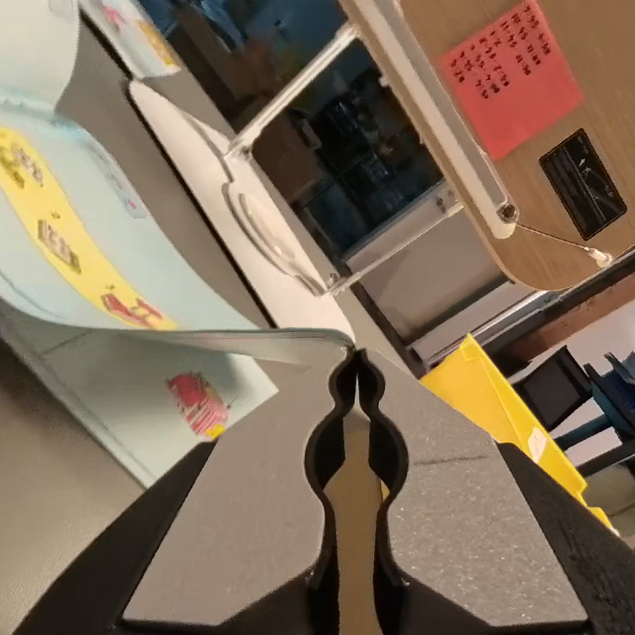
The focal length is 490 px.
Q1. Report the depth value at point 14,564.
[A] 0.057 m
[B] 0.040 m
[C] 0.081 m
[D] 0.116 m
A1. D

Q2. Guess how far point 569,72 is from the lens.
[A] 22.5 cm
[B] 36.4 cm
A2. B

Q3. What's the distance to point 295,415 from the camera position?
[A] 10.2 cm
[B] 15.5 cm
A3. A

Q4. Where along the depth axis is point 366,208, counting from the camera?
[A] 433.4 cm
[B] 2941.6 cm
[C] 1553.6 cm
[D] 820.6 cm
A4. A

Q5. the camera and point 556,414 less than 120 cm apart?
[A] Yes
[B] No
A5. B

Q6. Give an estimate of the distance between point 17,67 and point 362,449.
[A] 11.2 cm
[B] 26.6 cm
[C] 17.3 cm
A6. B

